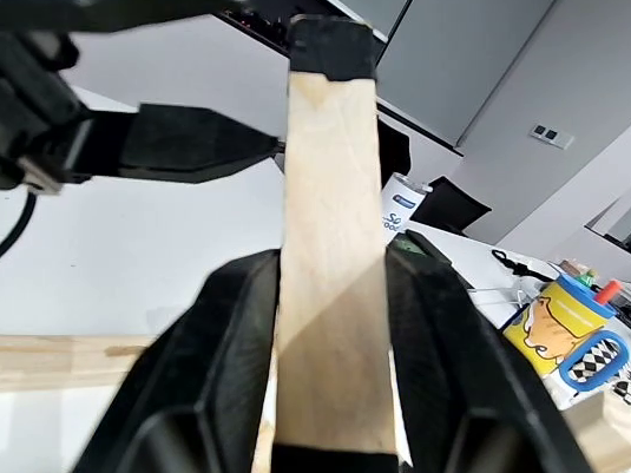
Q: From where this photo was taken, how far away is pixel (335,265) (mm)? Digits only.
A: 91
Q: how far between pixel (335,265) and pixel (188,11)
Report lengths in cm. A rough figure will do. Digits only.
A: 7
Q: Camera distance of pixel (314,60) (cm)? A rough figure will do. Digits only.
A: 11
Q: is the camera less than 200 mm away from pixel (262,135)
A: yep
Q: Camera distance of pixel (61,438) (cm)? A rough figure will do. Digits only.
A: 24
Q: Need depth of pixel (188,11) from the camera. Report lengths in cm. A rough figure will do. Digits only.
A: 9
